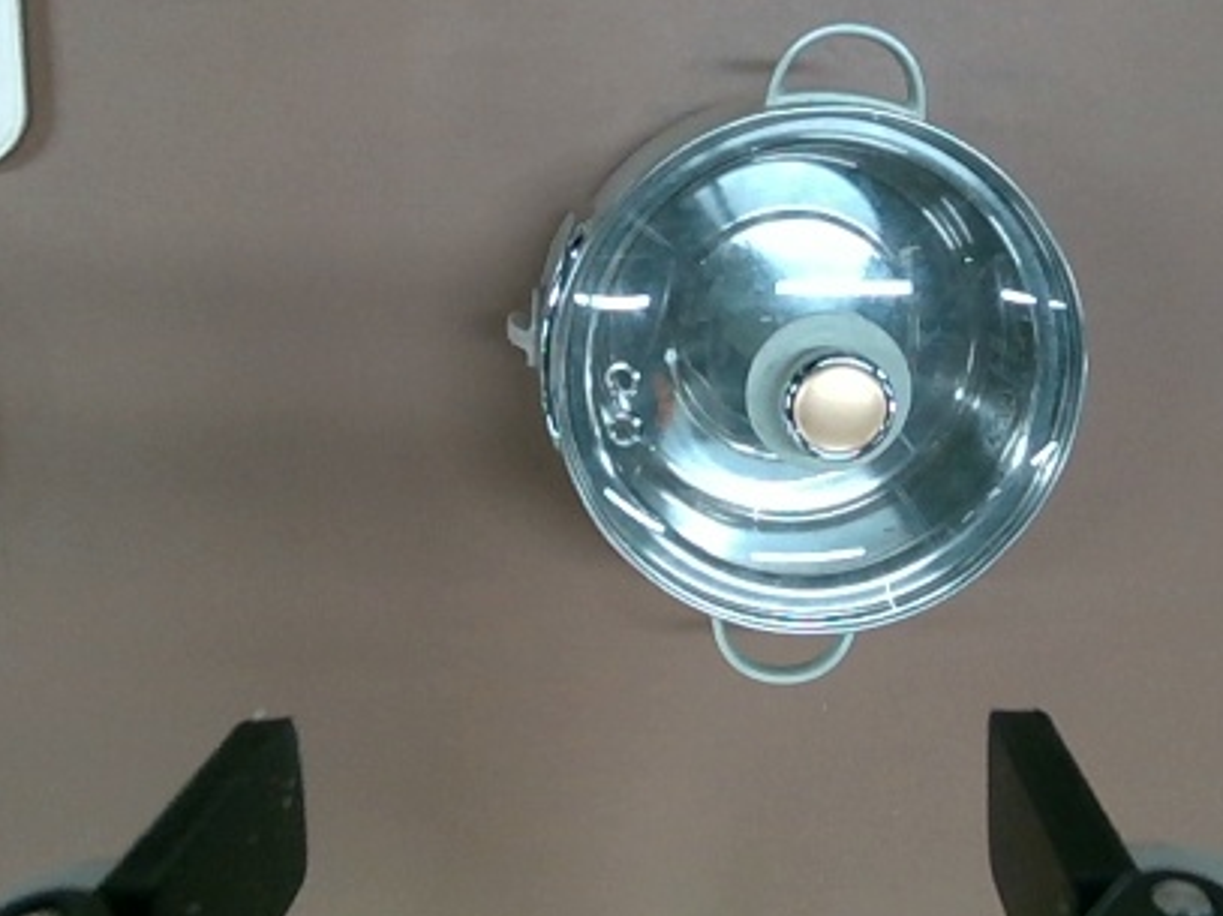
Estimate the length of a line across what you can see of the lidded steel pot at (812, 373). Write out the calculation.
Actual size ≈ 24.1 cm
Edge pixels: (601, 530), (1020, 192)
Apparent size = √((1020 − 601)² + (530 − 192)²) = 538 px
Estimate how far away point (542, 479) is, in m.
0.65
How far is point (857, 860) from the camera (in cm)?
70.4
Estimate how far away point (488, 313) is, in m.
0.63
